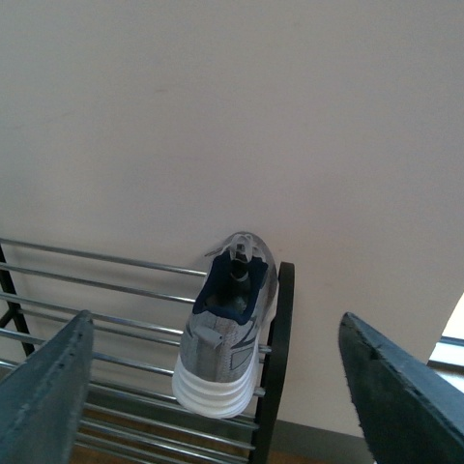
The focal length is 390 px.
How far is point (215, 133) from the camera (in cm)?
48.1
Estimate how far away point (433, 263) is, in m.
0.517
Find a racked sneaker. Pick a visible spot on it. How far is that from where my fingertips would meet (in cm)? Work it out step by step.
Where the fingertips would meet: pixel (215, 322), depth: about 10.0 cm
Racked sneaker: pixel (228, 330), depth: about 33.7 cm
Ahead = object depth - fingertip depth = 33.7 - 10.0 = 23.7 cm
Right of the fingertips: about 3.0 cm
Down from the fingertips: about 5.9 cm
Straight-line distance = sqrt(ahead^2 + right^2 + down^2) = sqrt(23.7^2 + 3.0^2 + 5.9^2) = 24.6 cm
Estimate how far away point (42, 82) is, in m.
0.504
